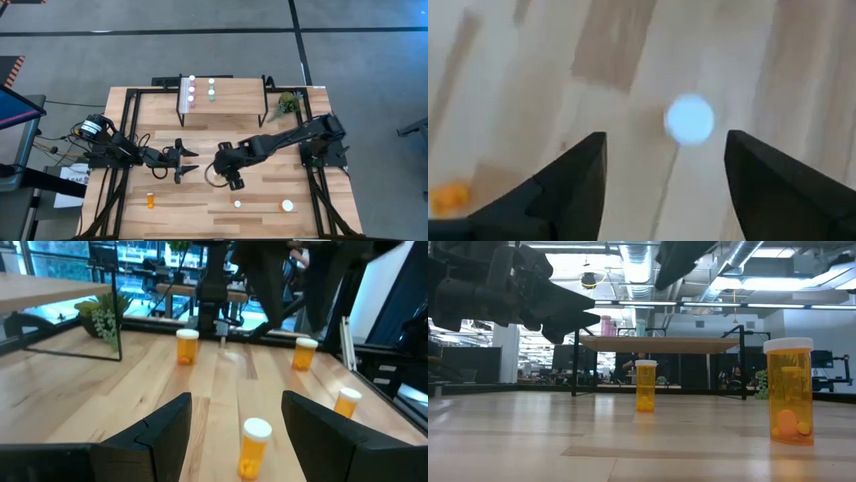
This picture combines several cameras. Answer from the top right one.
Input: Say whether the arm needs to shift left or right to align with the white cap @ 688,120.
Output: right
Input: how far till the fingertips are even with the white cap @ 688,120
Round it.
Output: 9 centimetres
